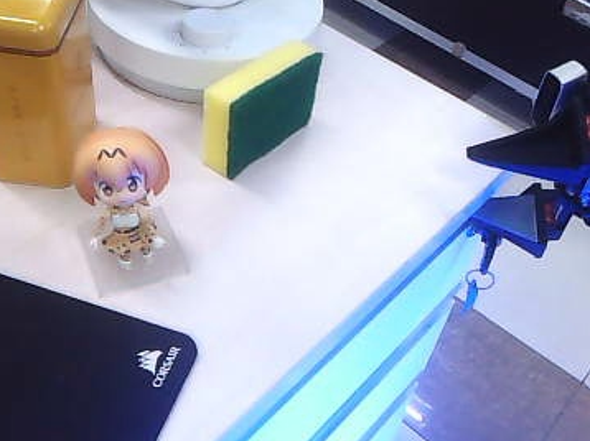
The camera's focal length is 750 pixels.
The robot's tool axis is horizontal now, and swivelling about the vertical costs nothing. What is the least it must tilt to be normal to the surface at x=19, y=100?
1°.
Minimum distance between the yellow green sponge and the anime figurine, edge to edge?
79 millimetres.
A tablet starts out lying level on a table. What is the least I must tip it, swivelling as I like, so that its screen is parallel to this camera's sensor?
44°.
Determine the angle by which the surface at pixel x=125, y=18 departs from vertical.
80°.
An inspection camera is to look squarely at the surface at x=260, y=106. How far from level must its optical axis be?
3°.
